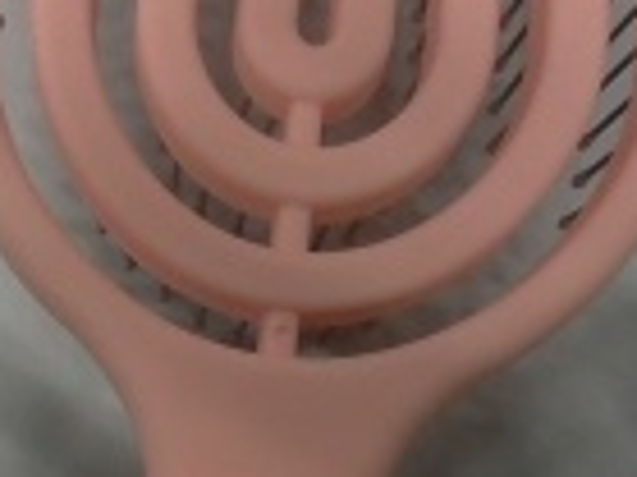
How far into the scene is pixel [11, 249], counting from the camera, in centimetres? Its depth is about 9.0 cm.
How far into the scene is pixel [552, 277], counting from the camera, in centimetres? Its depth is about 9.5 cm.
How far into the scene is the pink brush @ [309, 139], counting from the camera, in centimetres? Its depth is about 9.6 cm.
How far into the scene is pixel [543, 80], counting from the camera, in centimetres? Its depth is about 9.8 cm.
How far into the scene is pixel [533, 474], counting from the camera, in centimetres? Its depth is about 11.7 cm.
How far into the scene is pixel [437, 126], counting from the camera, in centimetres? Its depth is about 9.7 cm.
